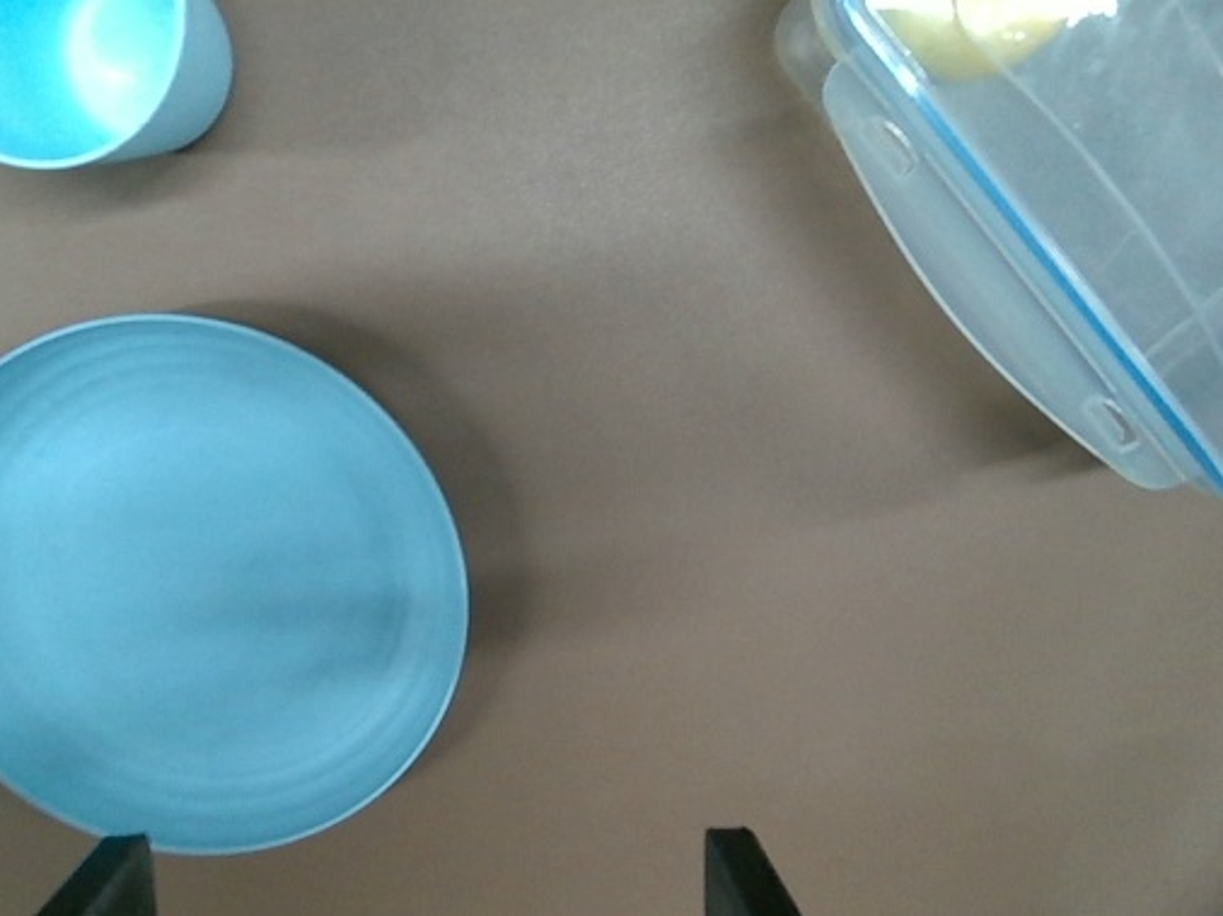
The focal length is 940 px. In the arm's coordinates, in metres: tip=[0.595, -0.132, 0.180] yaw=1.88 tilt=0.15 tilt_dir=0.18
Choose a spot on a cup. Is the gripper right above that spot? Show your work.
Cup: pixel (42, 35)
Spot straight below the gripper: (466, 550)
Offset right in the picture ≈ -0.130 m
Offset up in the picture ≈ 0.166 m
Picture right, in the arm's axes = (cos(yaw), sin(yaw)) = (cos(1.88), sin(1.88)) = (-0.304, 0.953)
Picture up, in the arm's axes = (-sin(yaw), cos(yaw)) = (-0.953, -0.304)
Move = offset right * picture right + offset up * picture up = -0.130 * (-0.304, 0.953) + 0.166 * (-0.953, -0.304) = (-0.119, -0.174) m
New position = tip + move = (0.595, -0.132) + (-0.119, -0.174) = (0.476, -0.306) m
Distance to move = sqrt((-0.119)^2 + (-0.174)^2) = 0.211 m
Lined up (within 0.02 m)? 0.211 >= 0.02, so no
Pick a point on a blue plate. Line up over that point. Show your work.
Blue plate: pixel (177, 581)
Spot straight below the gripper: (466, 550)
Offset right in the picture ≈ -0.108 m
Offset up in the picture ≈ -0.017 m
Picture right, in the arm's axes = (cos(yaw), sin(yaw)) = (cos(1.88), sin(1.88)) = (-0.304, 0.953)
Picture up, in the arm's axes = (-sin(yaw), cos(yaw)) = (-0.953, -0.304)
Move = offset right * picture right + offset up * picture up = -0.108 * (-0.304, 0.953) + (-0.017) * (-0.953, -0.304) = (0.049, -0.098) m
New position = tip + move = (0.595, -0.132) + (0.049, -0.098) = (0.644, -0.230) m
Distance to move = sqrt(0.049^2 + (-0.098)^2) = 0.110 m
Lined up before moving (within 0.02 m)? 0.110 >= 0.02, so no
